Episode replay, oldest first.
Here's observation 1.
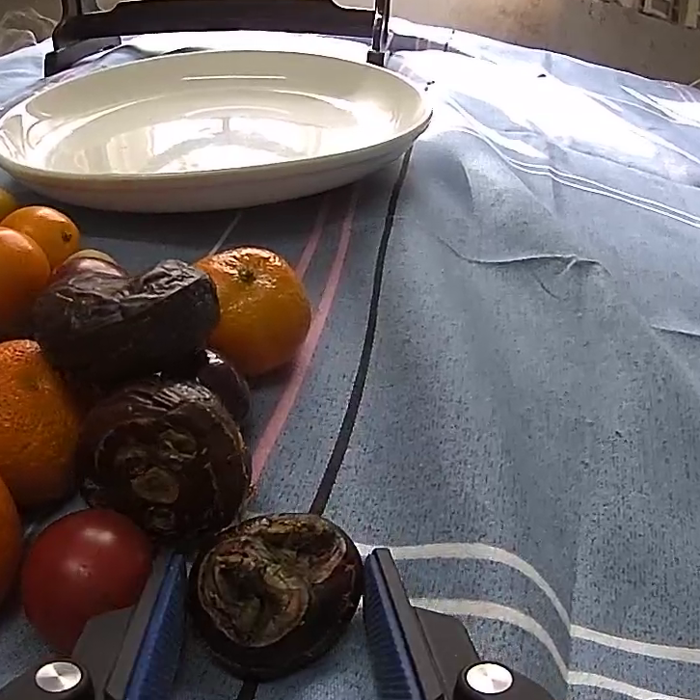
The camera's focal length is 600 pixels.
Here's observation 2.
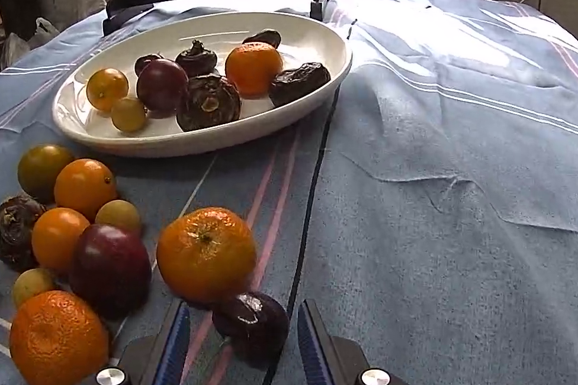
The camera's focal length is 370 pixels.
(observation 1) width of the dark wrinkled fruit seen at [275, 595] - 35 millimeters.
